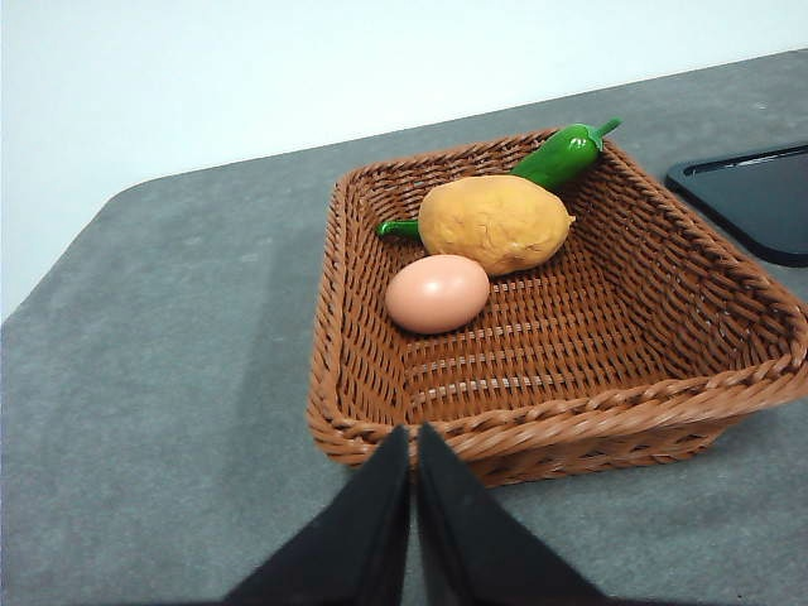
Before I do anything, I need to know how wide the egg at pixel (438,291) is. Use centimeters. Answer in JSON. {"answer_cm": 6}
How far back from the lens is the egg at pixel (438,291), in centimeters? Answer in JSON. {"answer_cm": 31}
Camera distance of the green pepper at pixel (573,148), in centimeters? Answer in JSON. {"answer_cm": 38}
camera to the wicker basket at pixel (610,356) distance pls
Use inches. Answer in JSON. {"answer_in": 12}
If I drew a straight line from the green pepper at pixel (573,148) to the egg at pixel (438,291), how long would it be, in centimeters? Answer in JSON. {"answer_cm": 15}
